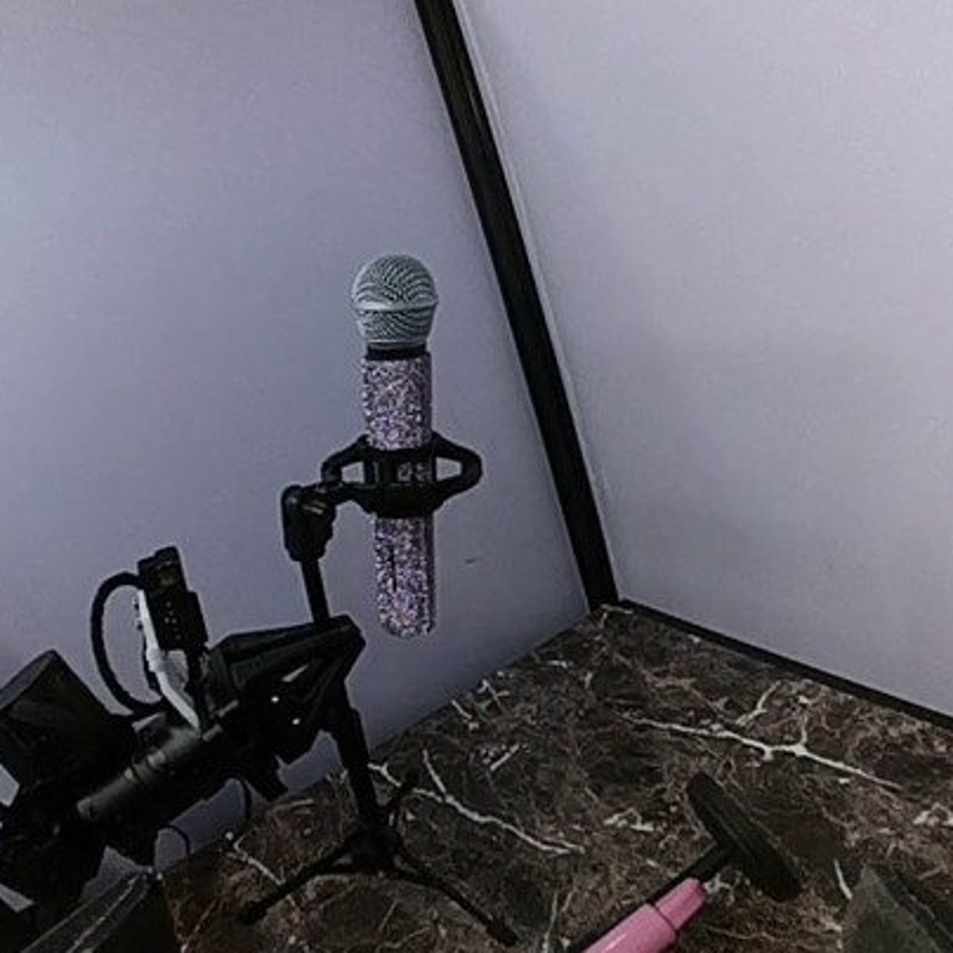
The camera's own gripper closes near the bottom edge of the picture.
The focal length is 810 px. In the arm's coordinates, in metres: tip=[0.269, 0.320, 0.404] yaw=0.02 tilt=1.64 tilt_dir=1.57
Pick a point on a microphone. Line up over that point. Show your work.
Microphone: pixel (395, 298)
Going straight down, the gripper lands: below the picture
Gap right in the picture: about -0.056 m
Gap up in the picture: about 0.385 m
Picture right, in the arm's axes = (cos(yaw), sin(yaw)) = (cos(0.02), sin(0.02)) = (1.000, 0.020)
Picture up, in the arm's axes = (-sin(yaw), cos(yaw)) = (-0.020, 1.000)
Move = gap right * picture right + gap up * picture up = -0.056 * (1.000, 0.020) + 0.385 * (-0.020, 1.000) = (-0.064, 0.384) m
Target = tip + move = (0.269, 0.320) + (-0.064, 0.384) = (0.205, 0.704) m
Length of the move = sqrt((-0.064)^2 + 0.384^2) = 0.389 m
Lined up before moving (within 0.02 m)? 0.389 >= 0.02, so no
